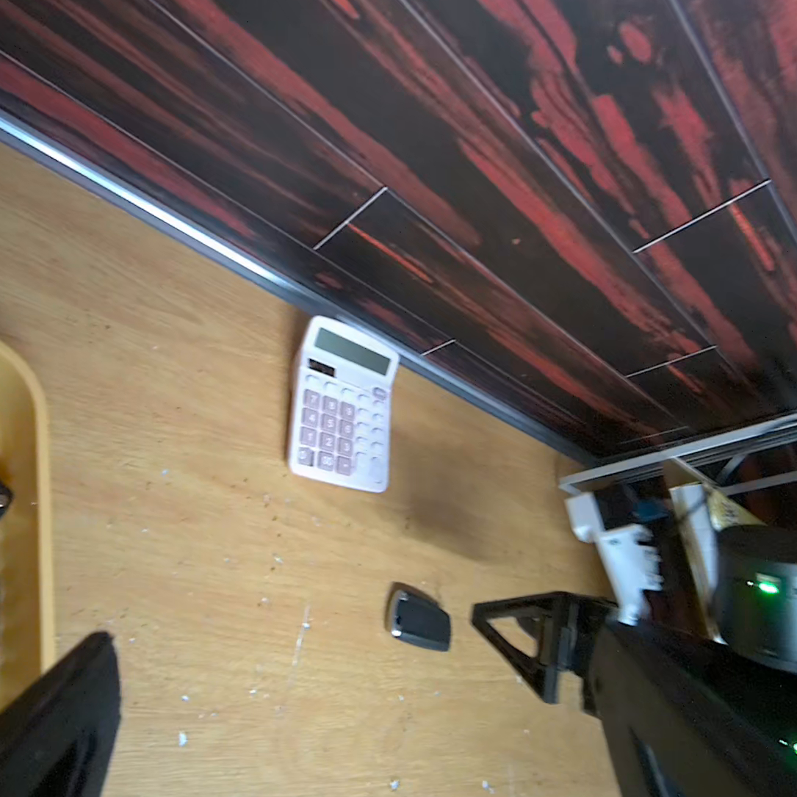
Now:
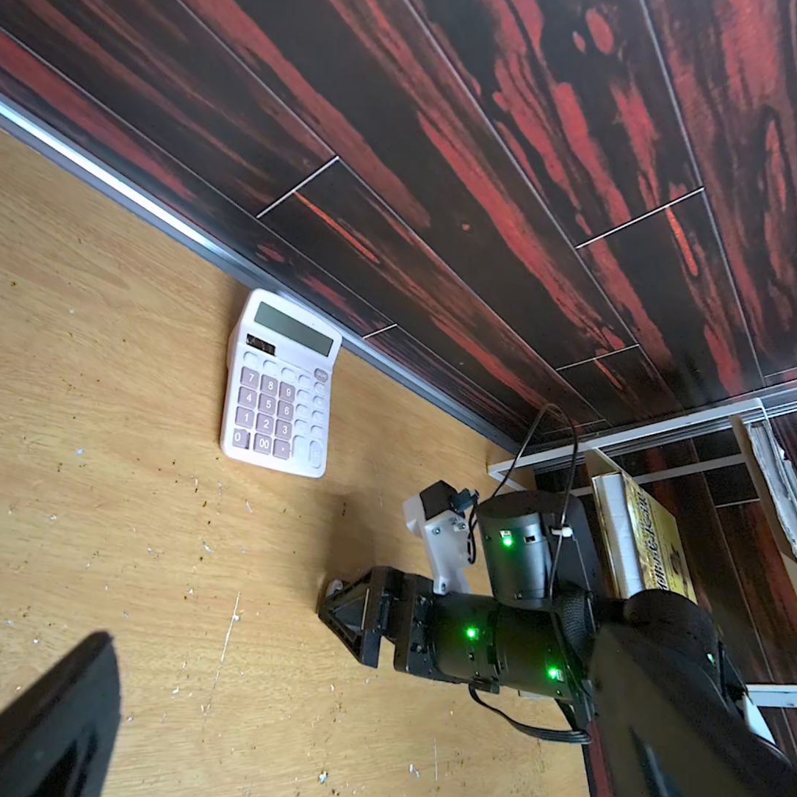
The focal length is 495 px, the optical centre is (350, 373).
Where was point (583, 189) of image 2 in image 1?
[635, 194]
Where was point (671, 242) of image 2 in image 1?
[739, 238]
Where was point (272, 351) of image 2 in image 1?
[333, 373]
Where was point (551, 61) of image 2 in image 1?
[588, 76]
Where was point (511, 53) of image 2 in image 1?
[546, 74]
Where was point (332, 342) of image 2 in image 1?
[389, 361]
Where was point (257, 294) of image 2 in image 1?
[317, 320]
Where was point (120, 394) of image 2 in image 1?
[197, 418]
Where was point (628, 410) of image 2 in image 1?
[711, 415]
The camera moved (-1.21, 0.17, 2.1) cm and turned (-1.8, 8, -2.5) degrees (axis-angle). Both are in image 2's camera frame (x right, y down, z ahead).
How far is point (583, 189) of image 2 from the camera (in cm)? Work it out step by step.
Match in image 1: (635, 194)
Lens distortion: small, but non-square pixels can throw off triangulation
Depth by eye ≈ 44.1 cm
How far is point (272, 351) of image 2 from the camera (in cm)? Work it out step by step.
Match in image 1: (333, 373)
Lens distortion: small
With the camera's turn undone = (333, 373) rotated by (1.8, -8, 2.5) degrees = (263, 355)
Parallax in x = 263 - 272 = -9 px, too small to triangulate
Depth by eye ≈ 47.1 cm
